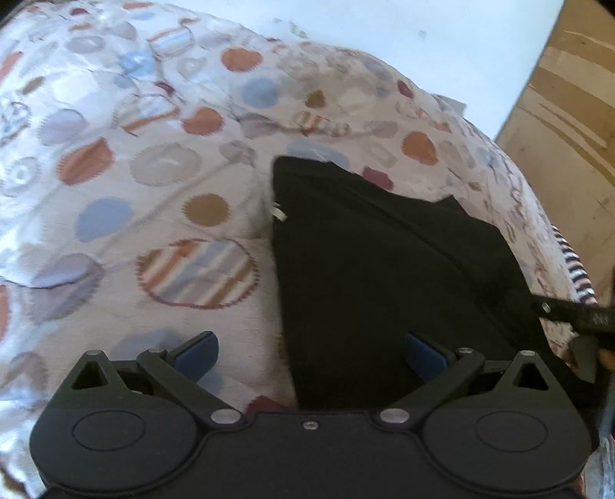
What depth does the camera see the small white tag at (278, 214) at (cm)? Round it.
Approx. 19 cm.

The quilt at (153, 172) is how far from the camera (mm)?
Approx. 217 mm.

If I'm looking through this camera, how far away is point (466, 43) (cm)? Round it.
Approx. 85 cm.

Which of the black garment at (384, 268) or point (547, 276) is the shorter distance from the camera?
The black garment at (384, 268).

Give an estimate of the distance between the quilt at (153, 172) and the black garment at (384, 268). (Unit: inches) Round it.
Approx. 8 in.

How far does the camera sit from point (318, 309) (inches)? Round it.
Approx. 7 in.

